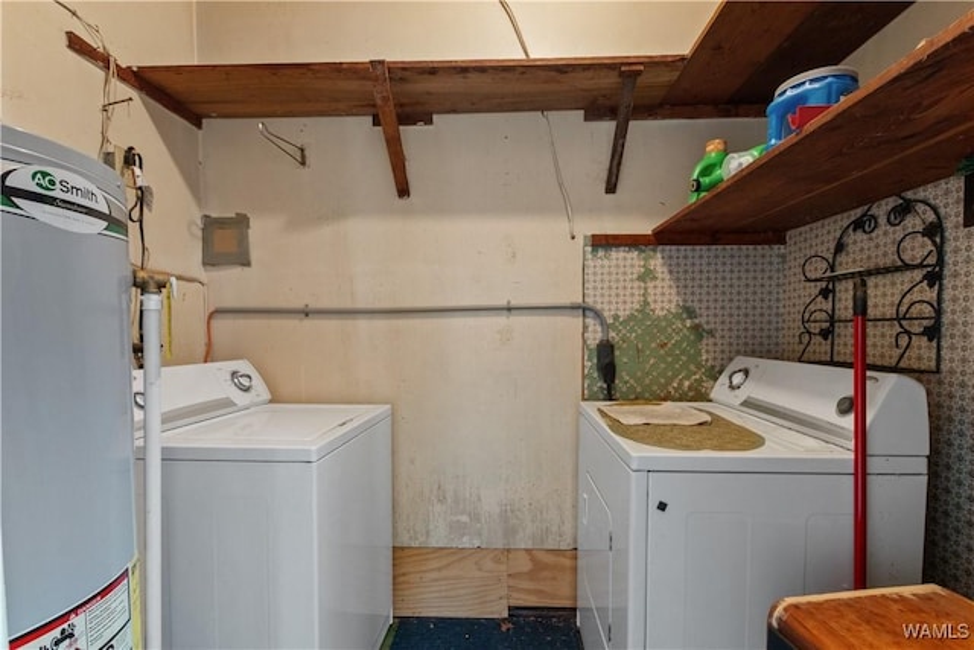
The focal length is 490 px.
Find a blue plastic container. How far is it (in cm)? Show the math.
Pixel: (807, 96)
Edges: (767, 124), (849, 67)
Apparent size = √((849 - 767)² + (124 - 67)²) = 100 px
Physical size ≈ 23.2 cm
Distance from the camera = focal length · physical size / apparent size = 490 · 23.2 / 100 = 113.7 cm
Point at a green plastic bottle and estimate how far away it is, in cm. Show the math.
Pixel: (708, 169)
Edges: (693, 201), (722, 140)
Apparent size = √((722 - 693)² + (201 - 140)²) = 68 px
Physical size ≈ 21.6 cm
Distance from the camera = focal length · physical size / apparent size = 490 · 21.6 / 68 = 155.6 cm
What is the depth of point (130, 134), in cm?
160.9
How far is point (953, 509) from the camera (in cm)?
122.5
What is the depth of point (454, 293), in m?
1.94
